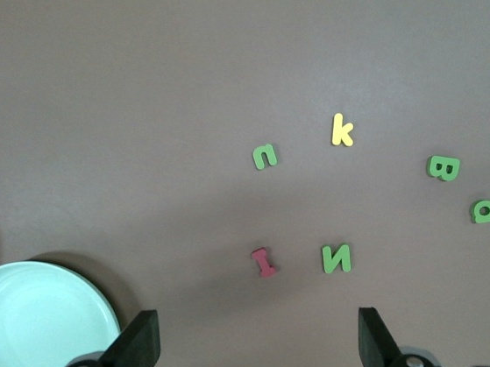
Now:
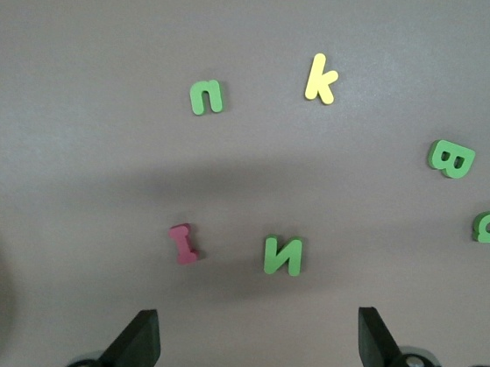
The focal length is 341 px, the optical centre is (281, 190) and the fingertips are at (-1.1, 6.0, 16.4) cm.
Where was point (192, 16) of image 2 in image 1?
[246, 103]
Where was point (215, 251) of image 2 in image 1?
[286, 264]
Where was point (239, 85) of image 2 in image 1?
[286, 144]
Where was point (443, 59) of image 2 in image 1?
[424, 100]
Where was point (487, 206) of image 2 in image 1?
[477, 196]
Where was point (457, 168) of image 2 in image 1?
[449, 173]
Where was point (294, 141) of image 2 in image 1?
[330, 175]
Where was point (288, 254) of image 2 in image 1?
[340, 256]
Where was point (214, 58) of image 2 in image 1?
[265, 129]
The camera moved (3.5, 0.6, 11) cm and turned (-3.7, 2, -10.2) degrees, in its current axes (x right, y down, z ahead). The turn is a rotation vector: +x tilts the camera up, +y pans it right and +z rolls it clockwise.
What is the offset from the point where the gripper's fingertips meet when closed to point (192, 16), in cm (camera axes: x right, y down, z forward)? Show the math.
In image 1: (246, 103)
Lens distortion: small
Corrected for the turn = (246, 103) rotated by (3.7, -2, 10.2) degrees = (252, 73)
Shift in x = 252 - 192 = 60 px
Pixels from centre = 252 - 281 = -29 px
Depth = (focal length * move right - pixels from centre * move ahead) / shift = (341 * 3.5 - (-29) * 11) / 60 = (1193.5 - (-319)) / 60 = 1512.5 / 60 = 25.2 cm
Right of the camera: about -6.6 cm
Down from the camera: about -13.1 cm
Offset = (right, down, depth) - fingertips = (-6.6, -13.1, 25.2) - (-1.1, 6.0, 16.4) = (-5.5, -19.1, 8.8) cm
Is that point where the fingertips would close? no
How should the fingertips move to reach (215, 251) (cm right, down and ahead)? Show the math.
In image 1: (286, 264)
Lens distortion: small
Corrected for the turn = (286, 264) rotated by (3.7, -2, 10.2) degrees = (263, 240)
Shift in x = 263 - 215 = 48 px
Pixels from centre = 263 - 281 = -18 px
Depth = (focal length * move right - pixels from centre * move ahead) / shift = (341 * 3.5 - (-18) * 11) / 48 = (1193.5 - (-198)) / 48 = 1391.5 / 48 = 29.0 cm
Right of the camera = (x - centre x) * depth / focal length = (215 - 281) * 29.0 / 341 = -5.6 cm
Down from the camera = (y - centre y) * depth / focal length = (251 - 190) * 29.0 / 341 = 5.2 cm
Offset = (right, down, depth) - fingertips = (-5.6, 5.2, 29.0) - (-1.1, 6.0, 16.4) = (-4.5, -0.8, 12.6) cm
Is that point where the fingertips would close? no
